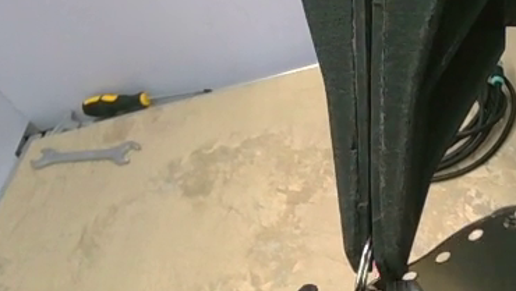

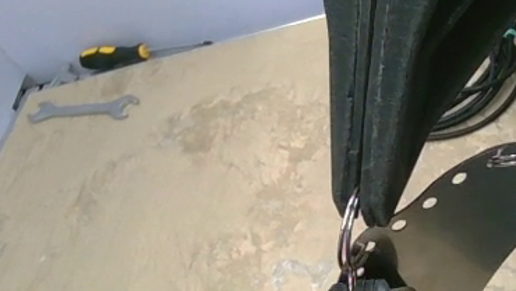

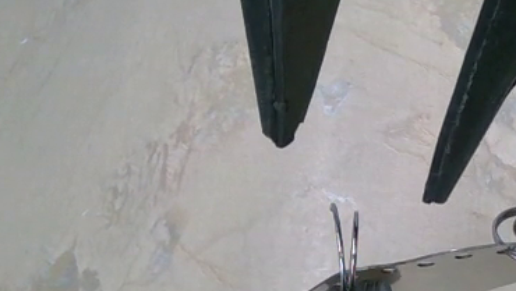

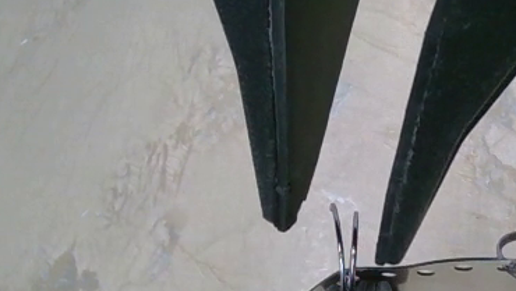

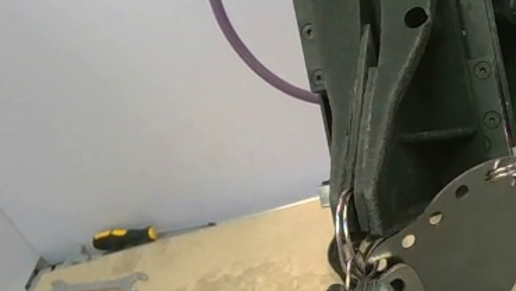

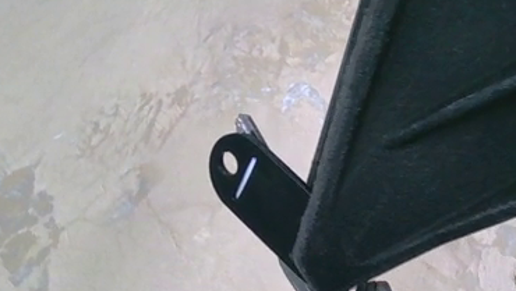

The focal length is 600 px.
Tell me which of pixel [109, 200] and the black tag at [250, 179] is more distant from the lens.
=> pixel [109, 200]
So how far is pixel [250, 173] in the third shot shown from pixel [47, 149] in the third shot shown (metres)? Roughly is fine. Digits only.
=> 0.19
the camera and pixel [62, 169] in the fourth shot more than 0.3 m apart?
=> yep
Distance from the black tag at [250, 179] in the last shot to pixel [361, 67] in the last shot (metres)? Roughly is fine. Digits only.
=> 0.05
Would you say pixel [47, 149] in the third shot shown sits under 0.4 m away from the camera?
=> nope
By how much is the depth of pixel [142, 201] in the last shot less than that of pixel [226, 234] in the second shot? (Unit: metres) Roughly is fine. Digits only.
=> 0.11
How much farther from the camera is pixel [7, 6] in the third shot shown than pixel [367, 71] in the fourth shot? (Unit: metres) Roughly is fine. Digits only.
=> 0.20
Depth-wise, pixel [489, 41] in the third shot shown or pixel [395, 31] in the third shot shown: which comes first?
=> pixel [489, 41] in the third shot shown
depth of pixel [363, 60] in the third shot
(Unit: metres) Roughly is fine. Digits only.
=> 0.45
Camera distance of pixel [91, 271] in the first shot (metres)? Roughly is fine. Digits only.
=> 0.67
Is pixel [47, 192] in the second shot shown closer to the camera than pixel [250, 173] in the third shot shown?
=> nope
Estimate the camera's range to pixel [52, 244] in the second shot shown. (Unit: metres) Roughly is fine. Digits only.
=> 0.68
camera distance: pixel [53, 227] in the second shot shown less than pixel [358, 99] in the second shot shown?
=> nope
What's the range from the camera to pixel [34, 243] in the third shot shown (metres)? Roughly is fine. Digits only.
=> 0.49
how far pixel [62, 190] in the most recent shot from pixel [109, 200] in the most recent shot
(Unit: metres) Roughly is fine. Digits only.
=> 0.04
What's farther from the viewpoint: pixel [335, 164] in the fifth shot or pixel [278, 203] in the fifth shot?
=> pixel [278, 203] in the fifth shot
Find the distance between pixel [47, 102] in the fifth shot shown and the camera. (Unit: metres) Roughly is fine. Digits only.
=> 0.87
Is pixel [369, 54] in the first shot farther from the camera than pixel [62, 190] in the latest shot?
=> nope
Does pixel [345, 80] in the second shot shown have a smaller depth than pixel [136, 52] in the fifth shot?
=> yep
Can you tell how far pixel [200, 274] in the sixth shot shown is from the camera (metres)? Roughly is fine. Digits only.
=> 0.42
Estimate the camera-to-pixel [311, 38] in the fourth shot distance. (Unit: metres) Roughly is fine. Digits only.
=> 0.10
